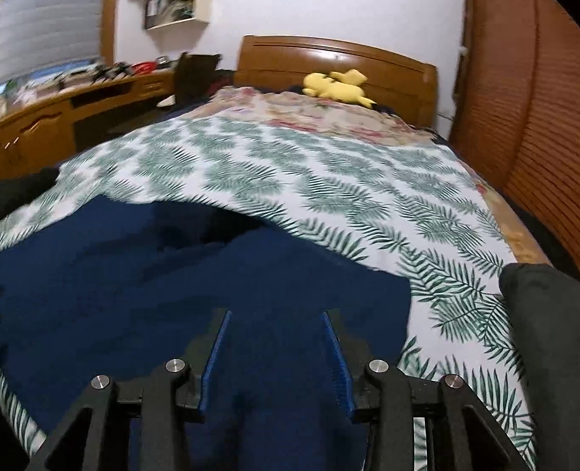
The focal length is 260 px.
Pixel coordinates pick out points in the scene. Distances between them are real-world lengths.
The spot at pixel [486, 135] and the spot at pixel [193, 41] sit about 85.0 inches from each other.
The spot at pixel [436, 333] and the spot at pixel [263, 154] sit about 21.4 inches from each other.
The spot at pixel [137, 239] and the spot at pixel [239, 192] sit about 7.8 inches from each other.
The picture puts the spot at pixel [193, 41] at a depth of 62.9 inches.
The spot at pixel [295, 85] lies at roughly 58.7 inches from the camera.
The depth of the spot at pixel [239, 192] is 17.4 inches.
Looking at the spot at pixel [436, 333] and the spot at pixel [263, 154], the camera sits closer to the spot at pixel [436, 333].
